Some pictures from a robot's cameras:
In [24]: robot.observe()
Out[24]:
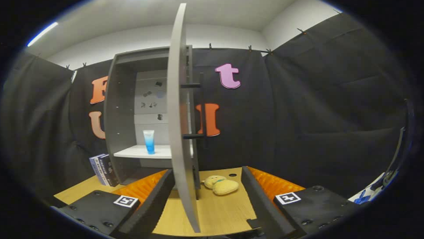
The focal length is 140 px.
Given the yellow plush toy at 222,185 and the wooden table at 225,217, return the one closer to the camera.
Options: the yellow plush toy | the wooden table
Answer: the wooden table
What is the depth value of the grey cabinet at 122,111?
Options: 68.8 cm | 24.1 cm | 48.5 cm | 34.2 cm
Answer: 68.8 cm
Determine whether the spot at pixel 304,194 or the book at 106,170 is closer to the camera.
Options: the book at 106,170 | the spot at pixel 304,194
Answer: the spot at pixel 304,194
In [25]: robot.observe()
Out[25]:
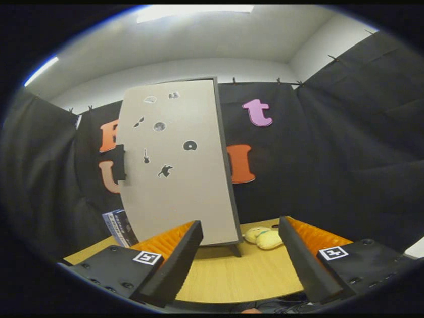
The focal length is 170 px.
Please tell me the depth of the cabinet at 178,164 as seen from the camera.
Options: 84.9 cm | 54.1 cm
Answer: 54.1 cm
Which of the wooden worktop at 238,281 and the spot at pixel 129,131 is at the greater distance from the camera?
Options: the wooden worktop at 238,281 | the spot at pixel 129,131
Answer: the spot at pixel 129,131
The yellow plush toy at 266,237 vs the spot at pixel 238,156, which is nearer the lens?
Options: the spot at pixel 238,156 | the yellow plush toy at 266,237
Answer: the yellow plush toy at 266,237
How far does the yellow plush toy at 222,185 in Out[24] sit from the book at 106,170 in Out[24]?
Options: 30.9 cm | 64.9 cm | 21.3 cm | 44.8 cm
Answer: 64.9 cm
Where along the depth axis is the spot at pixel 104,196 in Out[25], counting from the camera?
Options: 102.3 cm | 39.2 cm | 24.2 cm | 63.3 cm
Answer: 102.3 cm
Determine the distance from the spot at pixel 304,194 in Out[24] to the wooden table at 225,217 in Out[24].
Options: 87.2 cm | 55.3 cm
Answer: 55.3 cm
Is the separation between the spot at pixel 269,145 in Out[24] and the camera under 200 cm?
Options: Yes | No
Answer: Yes
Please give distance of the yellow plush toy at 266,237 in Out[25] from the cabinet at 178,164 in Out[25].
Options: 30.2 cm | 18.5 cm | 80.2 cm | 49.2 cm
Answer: 49.2 cm
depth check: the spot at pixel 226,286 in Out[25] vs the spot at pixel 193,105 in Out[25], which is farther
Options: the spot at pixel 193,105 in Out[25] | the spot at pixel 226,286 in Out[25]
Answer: the spot at pixel 193,105 in Out[25]
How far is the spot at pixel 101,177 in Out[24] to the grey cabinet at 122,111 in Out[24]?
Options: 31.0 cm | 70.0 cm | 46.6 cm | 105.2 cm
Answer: 46.6 cm
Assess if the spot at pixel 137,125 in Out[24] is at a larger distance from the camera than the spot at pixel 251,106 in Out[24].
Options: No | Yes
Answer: No
